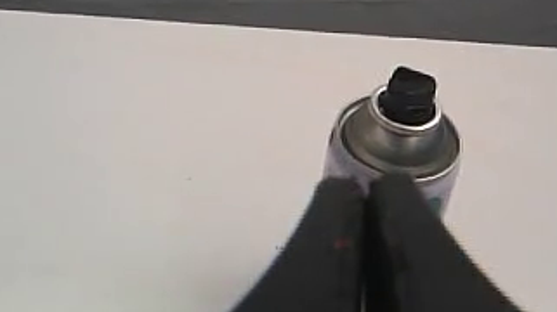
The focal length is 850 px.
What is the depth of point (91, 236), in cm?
47.4
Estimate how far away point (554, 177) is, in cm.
57.3
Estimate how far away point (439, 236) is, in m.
0.097
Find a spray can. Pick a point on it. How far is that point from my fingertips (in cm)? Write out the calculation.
Where the fingertips would meet: at (370, 272), depth ≈ 12.0 cm
Spray can: at (393, 130), depth ≈ 36.0 cm
Ahead = object depth - fingertip depth = 36.0 - 12.0 = 24.0 cm
Right of the fingertips ≈ 1.3 cm
Down from the fingertips ≈ 0.5 cm
Straight-line distance = √(ahead² + right² + down²) = √(24.0² + 1.3² + 0.5²) = 24.0 cm
